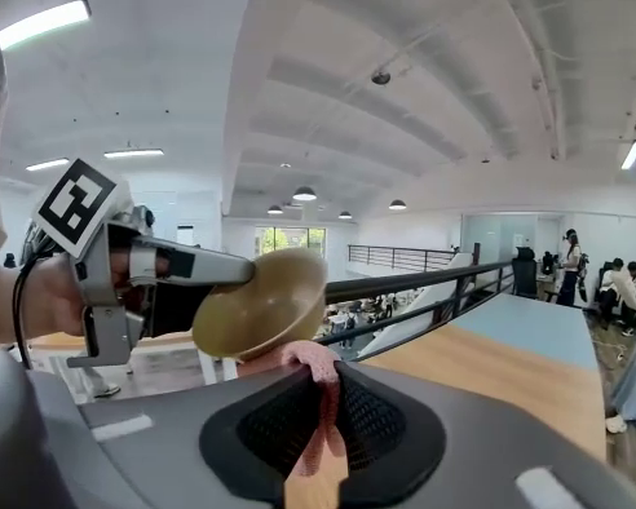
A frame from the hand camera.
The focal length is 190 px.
What's the distance between the spot at pixel (256,230) and the spot at pixel (237,156) in feet?
=> 17.3 ft.
please estimate depth for the spot at pixel (468,200)
(Unit: feet)
=> 16.1 ft.
Give me the difference in range between the spot at pixel (291,168) and the spot at pixel (237,156), the first being farther. (Unit: feet)
=> 12.0 ft.
distance from camera to the spot at pixel (481,118) in feet?
=> 8.4 ft.
Does the camera see the spot at pixel (447,274) from a shorter distance than the spot at pixel (256,230)? Write 1 for yes and 0 for no.
=> 1
Please determine how far apart the spot at pixel (468,200) and the spot at pixel (447,274) are. (Unit: feet)
=> 18.0 ft.
Work out how far the spot at pixel (414,207) is from the spot at pixel (481,118). (Unit: feet)
=> 13.0 ft.
In this picture, how far from the camera is the spot at pixel (414,207) in feet?
=> 21.0 ft.
